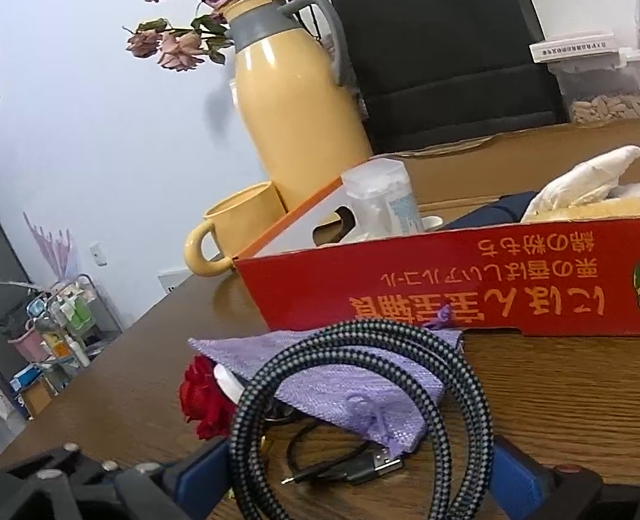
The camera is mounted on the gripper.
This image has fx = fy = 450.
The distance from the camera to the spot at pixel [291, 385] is 22.4 centimetres.
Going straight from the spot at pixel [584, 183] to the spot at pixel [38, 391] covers 234.7 centimetres.
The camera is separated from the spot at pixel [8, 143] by 165.2 centimetres.
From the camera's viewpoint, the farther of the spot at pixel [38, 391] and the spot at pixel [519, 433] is the spot at pixel [38, 391].
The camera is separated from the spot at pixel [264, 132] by 54.1 centimetres.
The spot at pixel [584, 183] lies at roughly 23.2 centimetres from the camera.
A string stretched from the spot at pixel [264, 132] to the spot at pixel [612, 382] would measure 47.0 centimetres.
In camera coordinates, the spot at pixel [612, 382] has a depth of 17.6 centimetres.
